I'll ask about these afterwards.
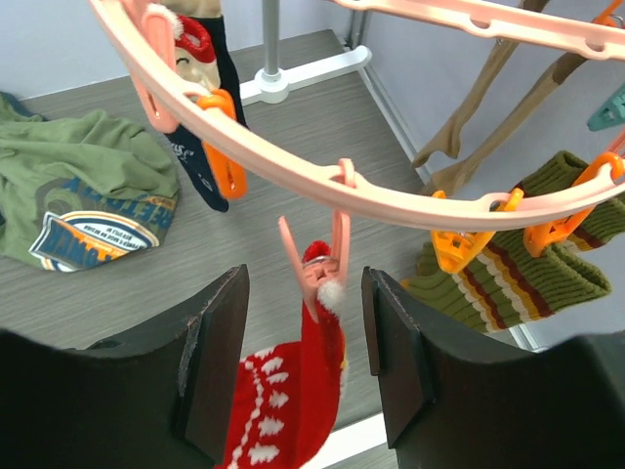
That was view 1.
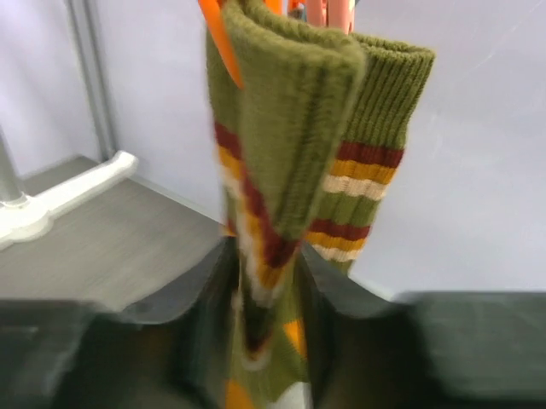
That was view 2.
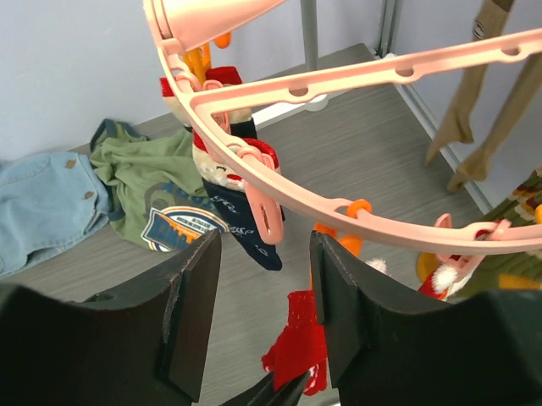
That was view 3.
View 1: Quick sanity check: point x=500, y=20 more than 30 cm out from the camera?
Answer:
No
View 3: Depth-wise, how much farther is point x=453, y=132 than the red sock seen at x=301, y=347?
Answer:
26.0 cm
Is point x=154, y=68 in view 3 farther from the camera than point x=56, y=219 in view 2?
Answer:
Yes
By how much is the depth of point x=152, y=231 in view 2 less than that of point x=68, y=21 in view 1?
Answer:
9.4 cm
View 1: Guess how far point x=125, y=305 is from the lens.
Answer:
49.0 cm
